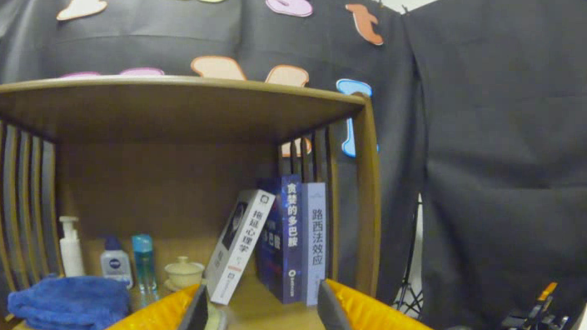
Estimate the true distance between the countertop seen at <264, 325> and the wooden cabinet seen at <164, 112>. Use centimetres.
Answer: Measured in 3D, the distance from the countertop seen at <264, 325> to the wooden cabinet seen at <164, 112> is 40.5 centimetres.
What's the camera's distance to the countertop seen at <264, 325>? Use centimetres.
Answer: Relative to the camera, the countertop seen at <264, 325> sits at a depth of 35.2 centimetres.
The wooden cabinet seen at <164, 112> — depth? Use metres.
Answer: The camera is separated from the wooden cabinet seen at <164, 112> by 0.363 metres.
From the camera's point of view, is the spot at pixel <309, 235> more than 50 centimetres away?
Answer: nope
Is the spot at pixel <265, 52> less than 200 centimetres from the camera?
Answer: yep
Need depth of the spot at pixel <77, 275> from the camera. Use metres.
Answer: In camera coordinates, the spot at pixel <77, 275> has a depth of 0.370 metres.
